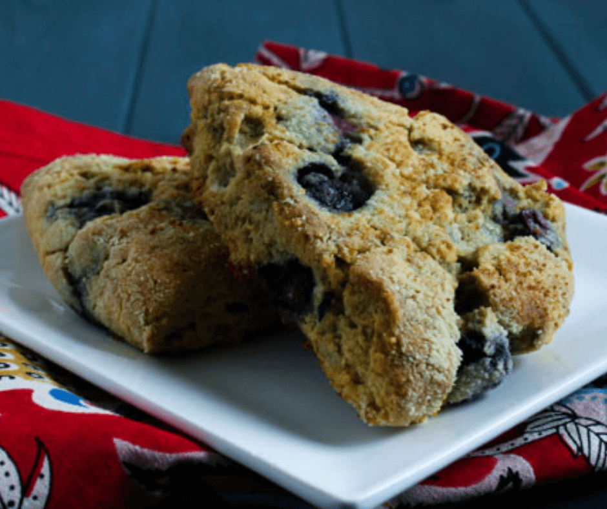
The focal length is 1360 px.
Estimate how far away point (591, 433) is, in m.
0.280
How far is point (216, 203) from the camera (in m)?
0.291
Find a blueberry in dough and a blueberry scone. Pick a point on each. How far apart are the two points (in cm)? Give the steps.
Blueberry in dough: pixel (481, 356), depth ≈ 27.2 cm
Blueberry scone: pixel (379, 235), depth ≈ 27.7 cm
Difference across the image ≈ 3.2 cm
Depth difference = 27.7 − 27.2 = 0.5 cm
Total distance = √(difference across the image² + depth difference²) = √(3.2² + 0.5²) = 3.2 cm
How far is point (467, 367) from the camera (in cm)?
27.0
